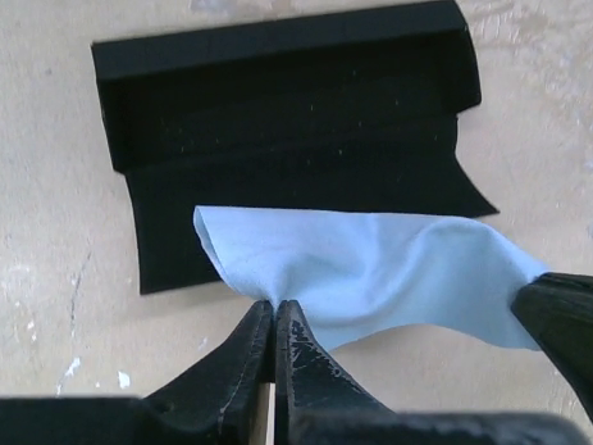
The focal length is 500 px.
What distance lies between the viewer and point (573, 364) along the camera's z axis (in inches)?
5.19

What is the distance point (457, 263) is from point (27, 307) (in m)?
0.176

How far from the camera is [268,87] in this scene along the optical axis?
233 mm

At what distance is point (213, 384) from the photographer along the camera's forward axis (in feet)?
0.272

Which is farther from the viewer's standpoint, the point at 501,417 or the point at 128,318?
the point at 128,318

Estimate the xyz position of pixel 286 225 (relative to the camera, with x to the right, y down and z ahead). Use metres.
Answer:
(-0.003, 0.001, 0.157)

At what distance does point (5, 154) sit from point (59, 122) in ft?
0.084

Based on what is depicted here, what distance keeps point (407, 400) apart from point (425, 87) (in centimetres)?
15.7

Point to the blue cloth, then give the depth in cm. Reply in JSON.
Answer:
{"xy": [400, 269], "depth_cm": 16.5}

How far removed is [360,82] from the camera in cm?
24.3

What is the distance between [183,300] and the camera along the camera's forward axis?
0.226 m

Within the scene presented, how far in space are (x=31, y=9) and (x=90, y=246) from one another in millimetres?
104

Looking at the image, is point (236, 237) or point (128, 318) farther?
point (128, 318)

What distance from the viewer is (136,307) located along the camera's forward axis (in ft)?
0.725

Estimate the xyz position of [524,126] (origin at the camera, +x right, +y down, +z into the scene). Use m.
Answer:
(0.123, -0.052, 0.265)

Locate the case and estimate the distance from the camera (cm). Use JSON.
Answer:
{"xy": [284, 95], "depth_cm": 23.5}

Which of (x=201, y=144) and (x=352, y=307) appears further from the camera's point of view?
(x=201, y=144)

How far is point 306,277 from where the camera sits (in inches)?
6.12

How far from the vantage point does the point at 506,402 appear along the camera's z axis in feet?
0.856
